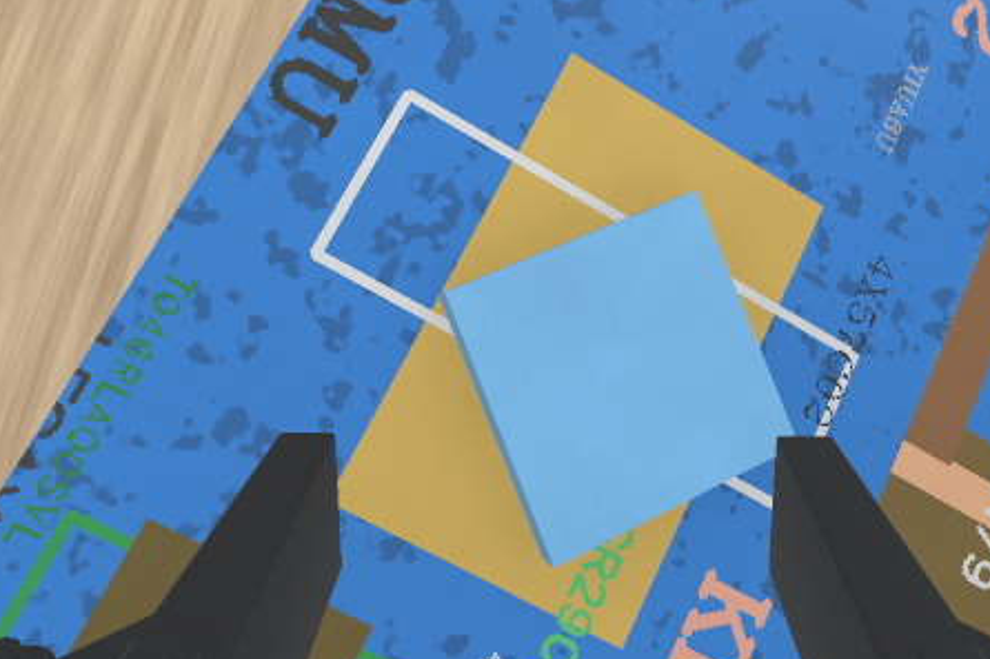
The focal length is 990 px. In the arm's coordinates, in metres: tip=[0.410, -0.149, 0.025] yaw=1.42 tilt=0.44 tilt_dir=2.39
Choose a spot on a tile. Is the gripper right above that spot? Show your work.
Tile: at (618, 376)
Spot straight below the gripper: (478, 455)
Error right in the picture ≈ 0.028 m
Error up in the picture ≈ 0.017 m
Picture right, in the arm's axes = (cos(yaw), sin(yaw)) = (cos(1.42), sin(1.42)) = (0.150, 0.989)
Picture up, in the arm's axes = (-sin(yaw), cos(yaw)) = (-0.989, 0.150)
Move = error right * picture right + error up * picture up = 0.028 * (0.150, 0.989) + 0.017 * (-0.989, 0.150) = (-0.013, 0.030) m
New position = tip + move = (0.410, -0.149) + (-0.013, 0.030) = (0.397, -0.119) m
Distance to move = sqrt((-0.013)^2 + 0.030^2) = 0.033 m
Lined up (within 0.02 m)? 0.033 >= 0.02, so no
